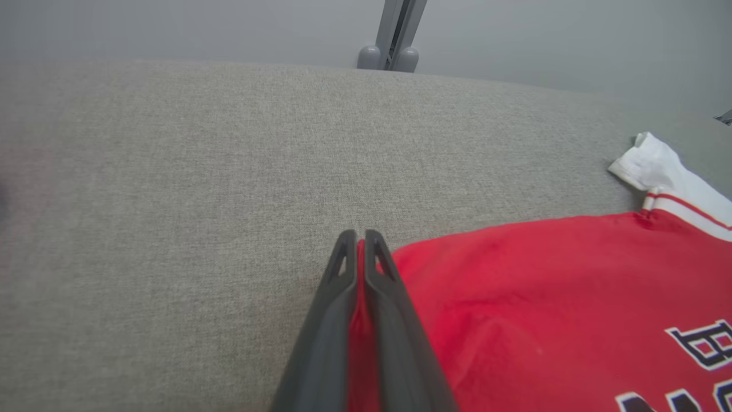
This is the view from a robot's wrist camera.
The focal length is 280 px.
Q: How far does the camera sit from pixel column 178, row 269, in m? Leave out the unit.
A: 0.128
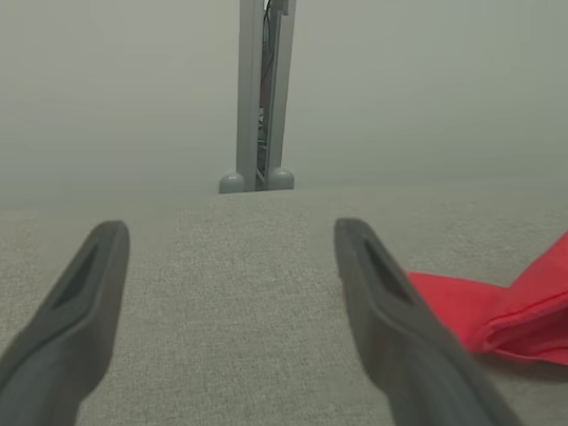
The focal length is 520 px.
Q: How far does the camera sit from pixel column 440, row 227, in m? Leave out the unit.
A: 0.432
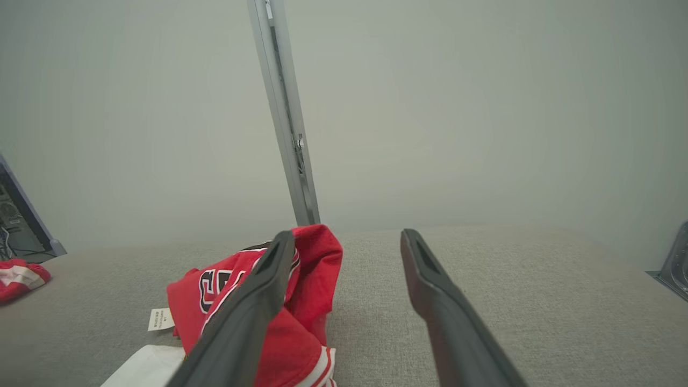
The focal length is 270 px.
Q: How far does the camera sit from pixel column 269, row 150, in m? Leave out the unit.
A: 0.686
